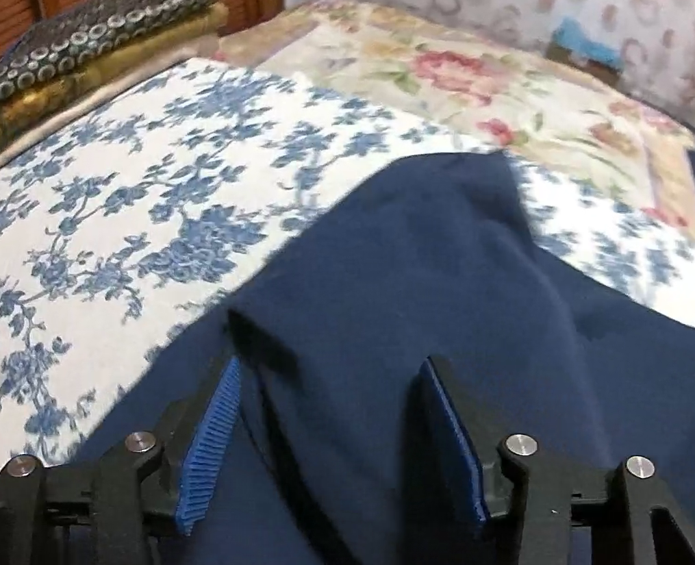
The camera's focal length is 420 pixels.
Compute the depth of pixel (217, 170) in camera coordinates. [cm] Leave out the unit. 26.0
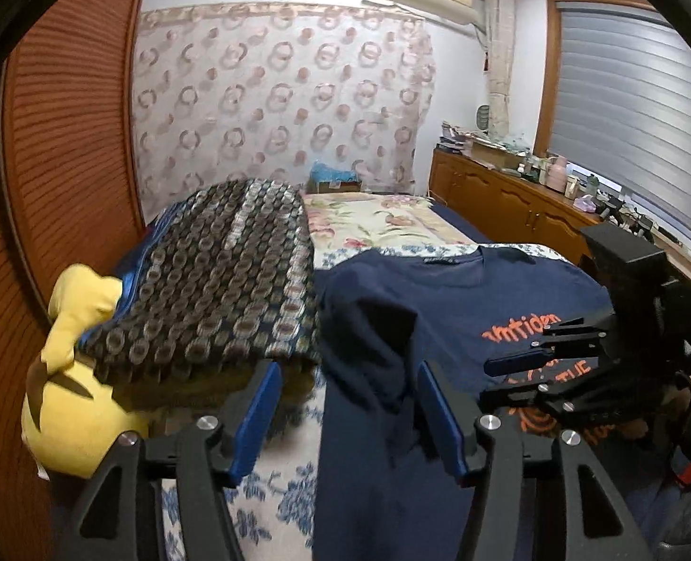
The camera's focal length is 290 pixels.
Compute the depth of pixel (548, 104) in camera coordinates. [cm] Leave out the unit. 141.1
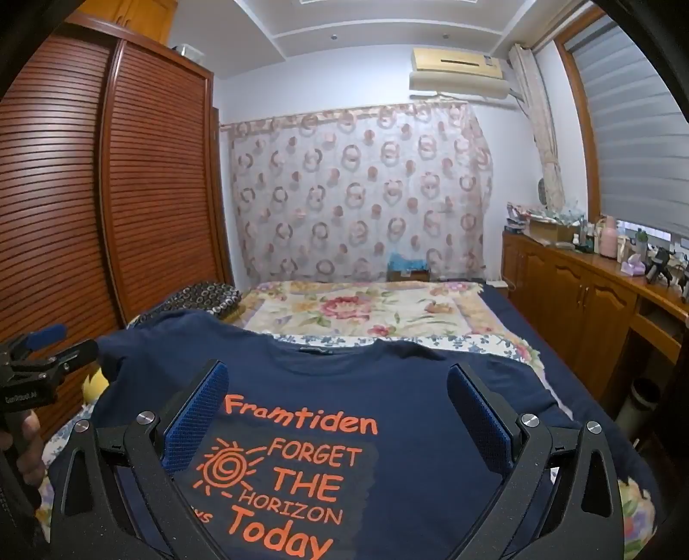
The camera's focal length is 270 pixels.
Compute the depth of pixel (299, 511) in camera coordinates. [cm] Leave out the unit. 16.7
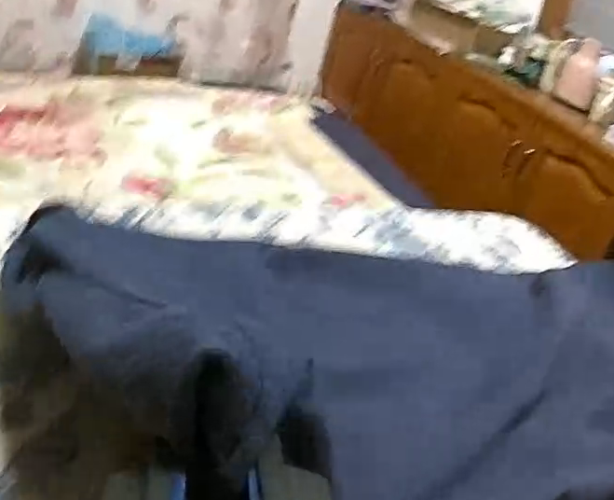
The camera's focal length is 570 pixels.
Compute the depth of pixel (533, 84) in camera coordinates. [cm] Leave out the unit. 183.4
